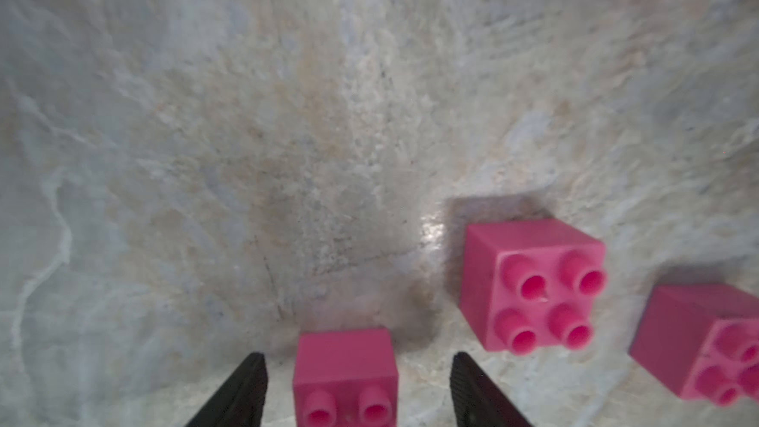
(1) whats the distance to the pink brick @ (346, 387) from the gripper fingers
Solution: 0.012 m, roughly.
